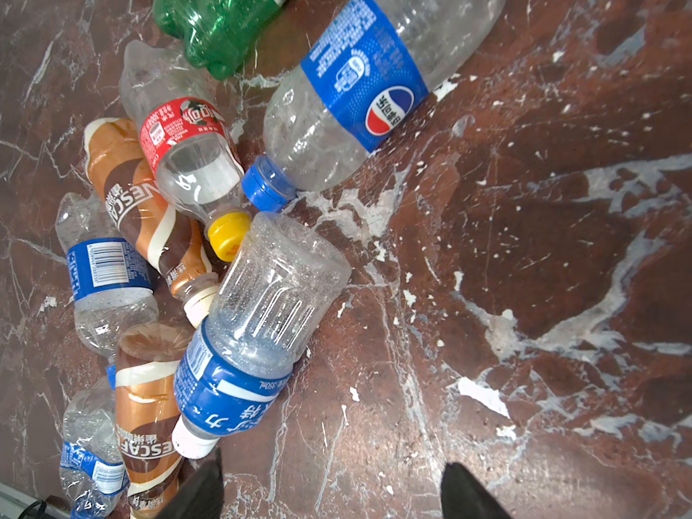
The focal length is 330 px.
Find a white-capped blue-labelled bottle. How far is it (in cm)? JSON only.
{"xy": [289, 271], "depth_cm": 16.0}
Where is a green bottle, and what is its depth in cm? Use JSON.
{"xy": [219, 27], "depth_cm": 21.3}
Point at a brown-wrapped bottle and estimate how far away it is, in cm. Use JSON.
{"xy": [164, 235], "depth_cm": 23.3}
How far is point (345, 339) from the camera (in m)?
0.21
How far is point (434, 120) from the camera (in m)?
0.18
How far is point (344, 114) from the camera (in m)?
0.16
